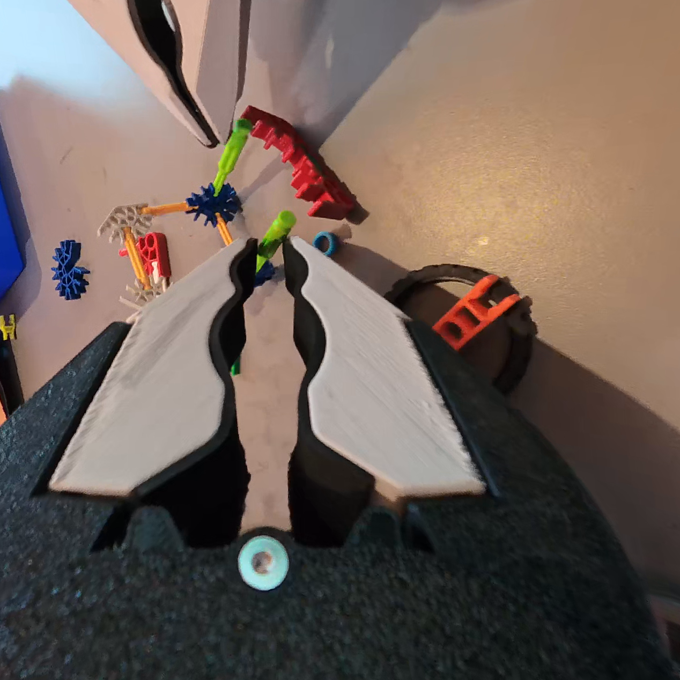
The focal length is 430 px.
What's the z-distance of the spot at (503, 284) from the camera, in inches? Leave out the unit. 5.0
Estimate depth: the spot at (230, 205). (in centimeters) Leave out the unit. 16.8
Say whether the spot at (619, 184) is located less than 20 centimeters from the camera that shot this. Yes
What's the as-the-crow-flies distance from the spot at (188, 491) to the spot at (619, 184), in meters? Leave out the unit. 0.121
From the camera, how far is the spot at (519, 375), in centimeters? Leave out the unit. 13.0
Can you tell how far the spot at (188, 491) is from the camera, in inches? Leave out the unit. 2.7
